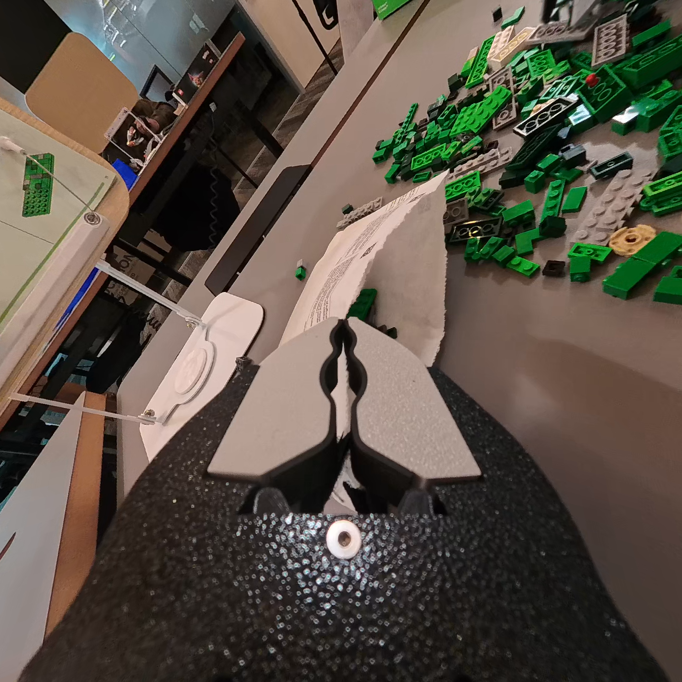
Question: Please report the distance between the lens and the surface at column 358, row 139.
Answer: I'd say 383 mm.

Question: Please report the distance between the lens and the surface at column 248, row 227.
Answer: I'd say 496 mm.

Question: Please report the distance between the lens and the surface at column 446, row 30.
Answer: I'd say 362 mm.

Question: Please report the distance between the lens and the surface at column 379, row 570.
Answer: I'd say 46 mm.

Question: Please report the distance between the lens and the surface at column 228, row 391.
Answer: I'd say 86 mm.

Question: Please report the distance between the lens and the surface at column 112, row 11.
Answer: I'd say 2469 mm.

